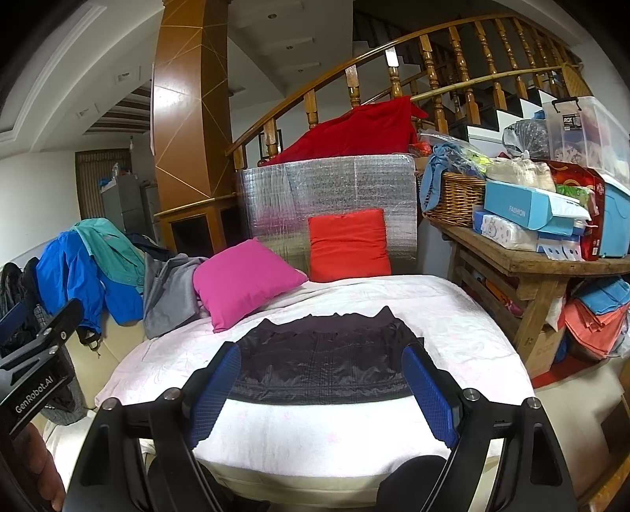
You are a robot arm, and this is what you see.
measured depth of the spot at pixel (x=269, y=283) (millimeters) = 879
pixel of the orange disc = Not in the image.
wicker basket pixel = (x=456, y=201)
